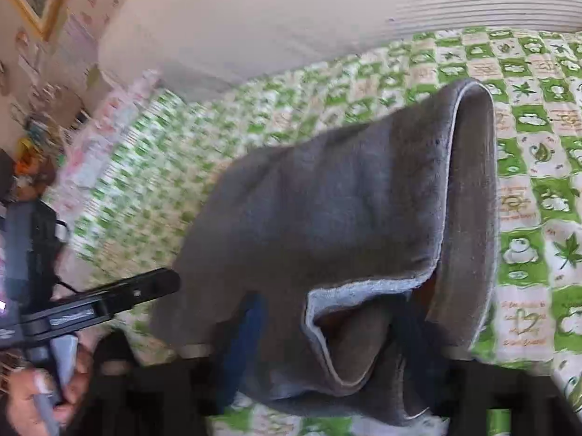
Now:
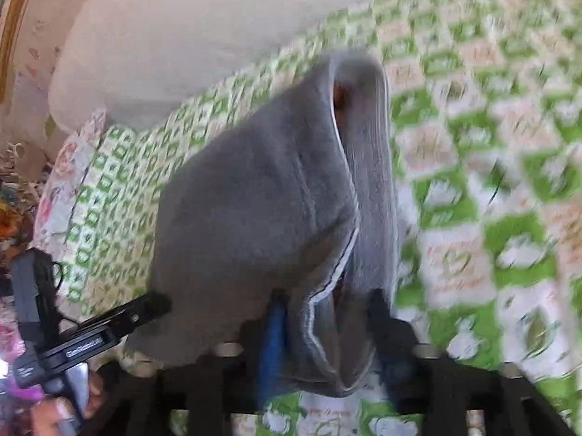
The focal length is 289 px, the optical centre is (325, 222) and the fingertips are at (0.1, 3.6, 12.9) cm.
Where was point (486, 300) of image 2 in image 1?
[545, 360]
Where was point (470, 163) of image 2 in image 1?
[549, 229]
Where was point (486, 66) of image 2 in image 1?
[571, 133]
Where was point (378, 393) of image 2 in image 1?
[437, 430]
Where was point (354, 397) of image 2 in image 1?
[412, 431]
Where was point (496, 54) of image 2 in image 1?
[581, 122]
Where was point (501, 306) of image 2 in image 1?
[556, 366]
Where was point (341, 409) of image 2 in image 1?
out of view
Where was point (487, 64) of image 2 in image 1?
[573, 131]
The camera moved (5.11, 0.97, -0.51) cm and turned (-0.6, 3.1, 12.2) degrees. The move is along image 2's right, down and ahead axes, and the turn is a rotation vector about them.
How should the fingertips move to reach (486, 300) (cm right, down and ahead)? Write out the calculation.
Same point in image 1: (545, 360)
Lens distortion: too large to triangulate
Depth ≈ 13.0 cm
Right of the camera ≈ 8.4 cm
Down from the camera ≈ 4.1 cm
Offset = (right, down, depth) - fingertips = (8.4, 4.1, 13.0) - (0.1, 3.6, 12.9) = (8.3, 0.5, 0.1) cm
Between the fingers? no
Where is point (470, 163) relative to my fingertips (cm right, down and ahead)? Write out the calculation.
Same point in image 1: (549, 229)
Lens distortion: too large to triangulate
Depth ≈ 17.3 cm
Right of the camera ≈ 9.7 cm
Down from the camera ≈ -3.9 cm
Offset = (right, down, depth) - fingertips = (9.7, -3.9, 17.3) - (0.1, 3.6, 12.9) = (9.6, -7.5, 4.4) cm
Between the fingers? no
